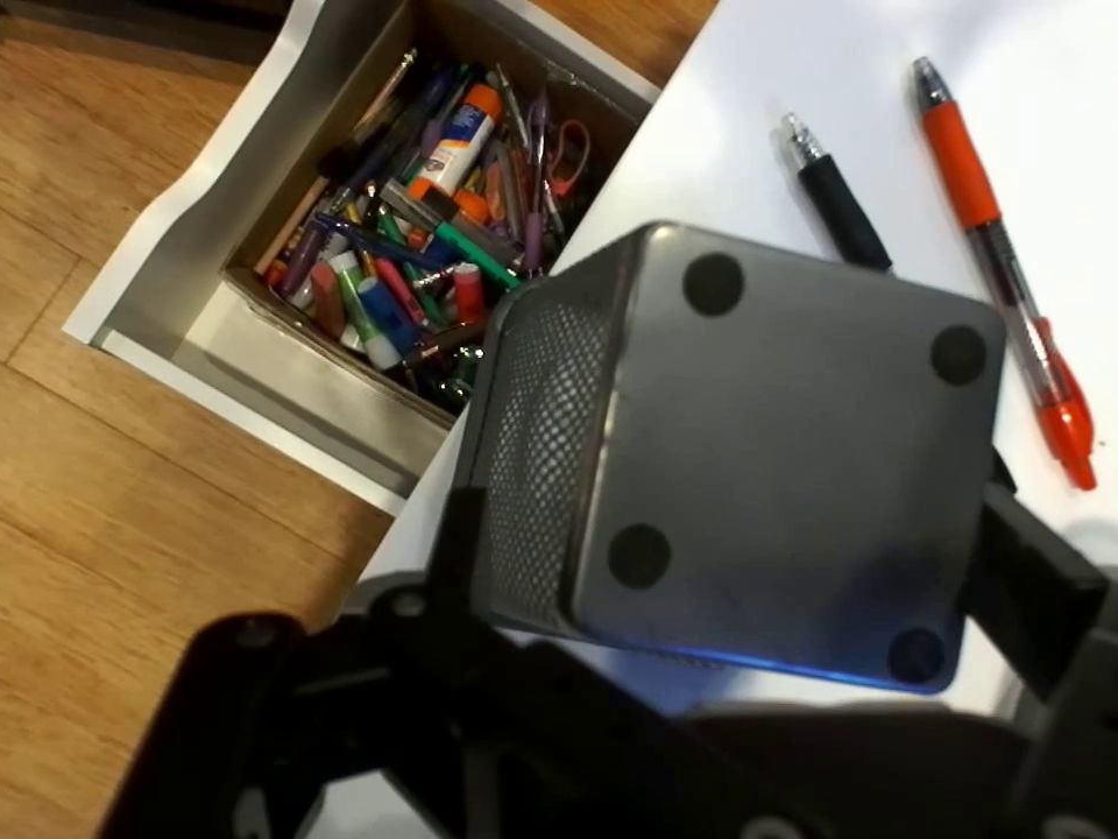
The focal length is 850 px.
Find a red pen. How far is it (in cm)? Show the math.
Location: (1062, 411)
Opposite edges: (922, 58), (1092, 488)
Span in pixels = sqrt((1092 - 922)^2 + (488 - 58)^2) = 462 px
True span ≈ 14.4 cm
Depth = focal length * true span / span in pixels = 850 * 14.4 / 462 = 26.5 cm
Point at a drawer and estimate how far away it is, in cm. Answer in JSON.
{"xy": [172, 312], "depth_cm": 55.9}
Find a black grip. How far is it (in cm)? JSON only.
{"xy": [856, 240], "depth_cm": 25.6}
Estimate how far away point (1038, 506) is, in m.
0.273
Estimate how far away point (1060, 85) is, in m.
0.279
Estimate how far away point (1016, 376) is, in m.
0.275
